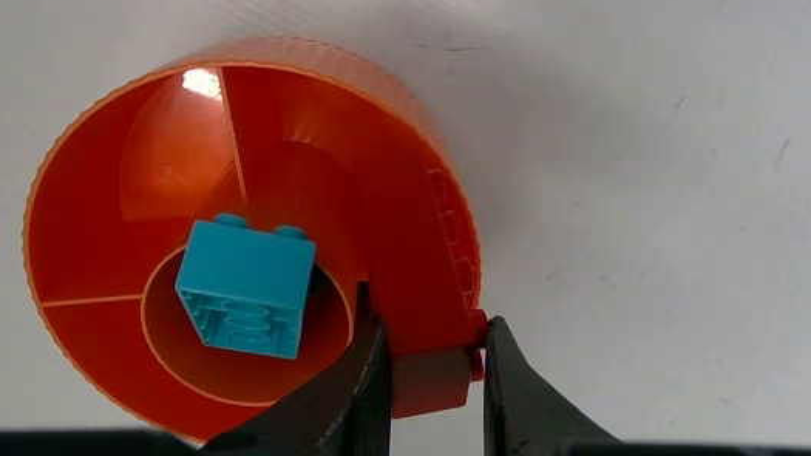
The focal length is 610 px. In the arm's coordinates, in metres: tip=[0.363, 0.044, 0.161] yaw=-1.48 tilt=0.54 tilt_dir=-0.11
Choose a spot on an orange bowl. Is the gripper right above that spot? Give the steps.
Orange bowl: pixel (424, 184)
Spot straight below the gripper: (441, 323)
Gap right in the image ≈ -0.002 m
Gap up in the image ≈ 0.028 m
Image right, in the arm's axes = (cos(yaw), sin(yaw)) = (cos(-1.48), sin(-1.48)) = (0.091, -0.996)
Image up, in the arm's axes = (-sin(yaw), cos(yaw)) = (0.996, 0.091)
Move = gap right × image right + gap up × image up = -0.002 × (0.091, -0.996) + 0.028 × (0.996, 0.091) = (0.028, 0.005) m
New position = tip + move = (0.363, 0.044) + (0.028, 0.005) = (0.391, 0.049) m
Length of the move = √(0.028² + 0.005²) = 0.028 m
Lined up (within 0.02 m)? 0.028 ≥ 0.02, so no
